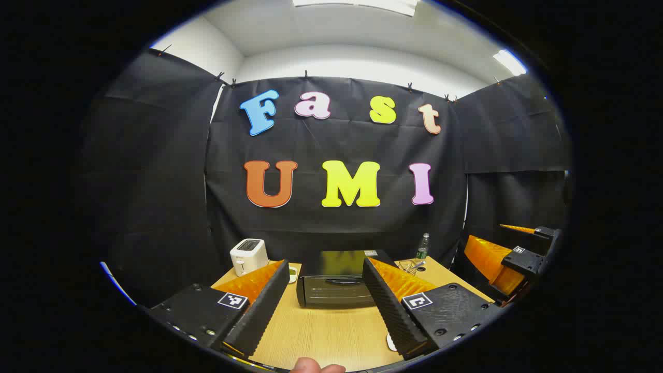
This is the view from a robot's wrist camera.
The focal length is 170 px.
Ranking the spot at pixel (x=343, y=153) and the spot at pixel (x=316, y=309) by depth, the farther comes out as the spot at pixel (x=343, y=153).
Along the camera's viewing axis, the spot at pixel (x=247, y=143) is 0.80 m out.
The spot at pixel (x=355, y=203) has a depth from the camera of 0.83 m.
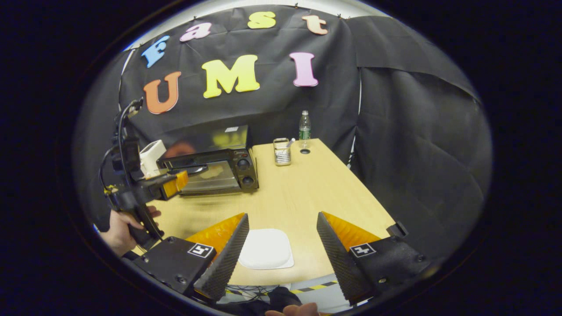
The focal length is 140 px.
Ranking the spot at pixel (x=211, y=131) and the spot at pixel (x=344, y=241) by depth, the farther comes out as the spot at pixel (x=211, y=131).
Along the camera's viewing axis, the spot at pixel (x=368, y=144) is 0.92 m out.
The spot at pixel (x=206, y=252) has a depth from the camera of 0.06 m.
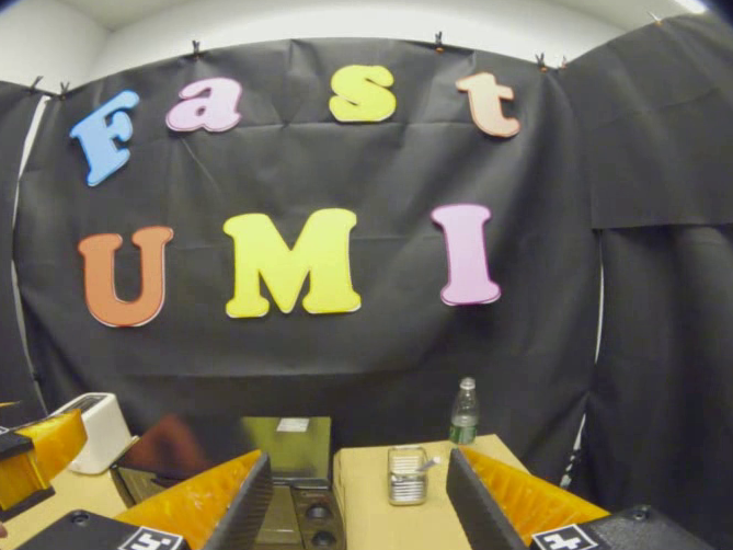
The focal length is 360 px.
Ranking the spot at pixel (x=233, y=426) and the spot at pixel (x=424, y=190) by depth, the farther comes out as the spot at pixel (x=424, y=190).
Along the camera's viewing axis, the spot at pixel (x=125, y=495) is 0.34 m out.
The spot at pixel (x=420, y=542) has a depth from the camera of 0.41 m.
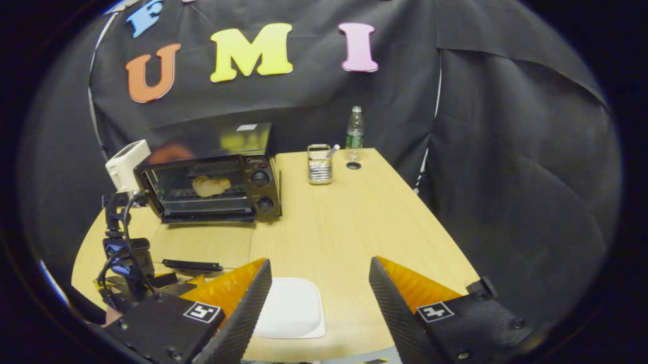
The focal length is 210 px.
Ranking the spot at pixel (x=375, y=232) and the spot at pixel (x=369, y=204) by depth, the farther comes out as the spot at pixel (x=369, y=204).
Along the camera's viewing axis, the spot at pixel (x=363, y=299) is 0.30 m out.
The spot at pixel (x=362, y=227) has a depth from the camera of 0.46 m.
